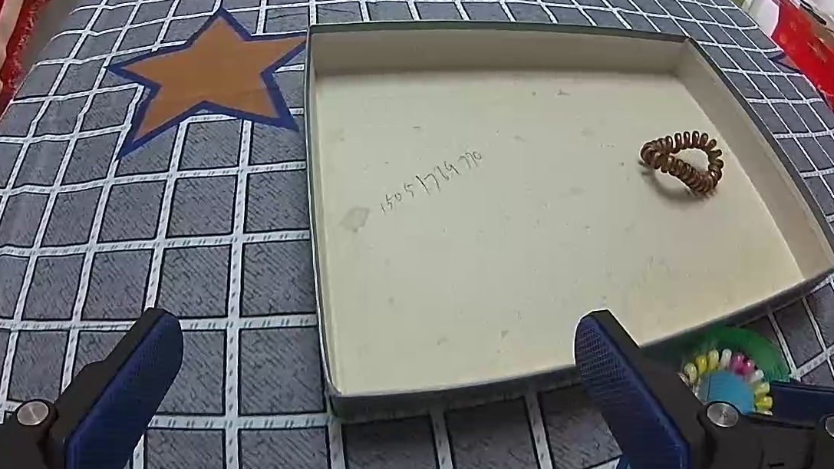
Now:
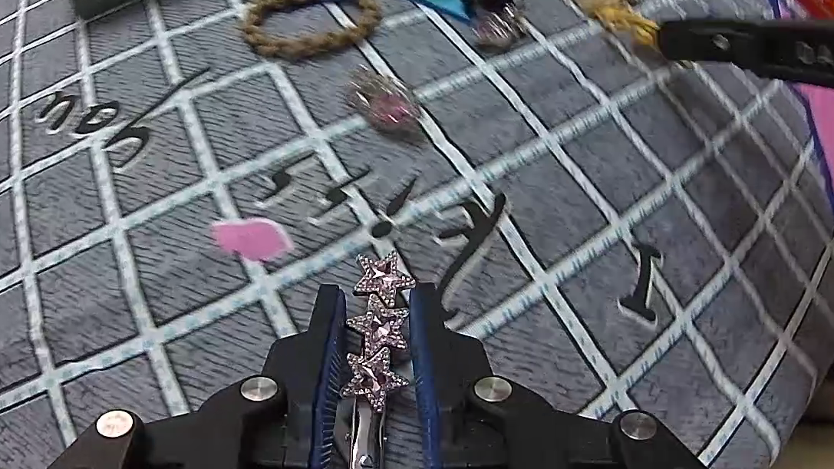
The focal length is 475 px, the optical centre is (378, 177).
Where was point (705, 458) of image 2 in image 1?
out of view
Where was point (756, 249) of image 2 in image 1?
out of view
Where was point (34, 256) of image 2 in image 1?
out of view
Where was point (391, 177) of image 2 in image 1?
out of view
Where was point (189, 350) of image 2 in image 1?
out of view
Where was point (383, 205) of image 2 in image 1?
out of view
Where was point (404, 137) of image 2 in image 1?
out of view
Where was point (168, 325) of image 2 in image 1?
out of view
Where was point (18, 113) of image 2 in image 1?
out of view
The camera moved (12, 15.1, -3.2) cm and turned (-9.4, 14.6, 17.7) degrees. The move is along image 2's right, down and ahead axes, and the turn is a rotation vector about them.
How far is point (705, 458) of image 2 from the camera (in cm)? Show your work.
Match in image 1: out of view, so can't triangulate
Depth by eye ≈ 10.9 cm
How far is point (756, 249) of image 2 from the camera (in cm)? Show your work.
Match in image 1: out of view, so can't triangulate
Depth by eye ≈ 15.4 cm
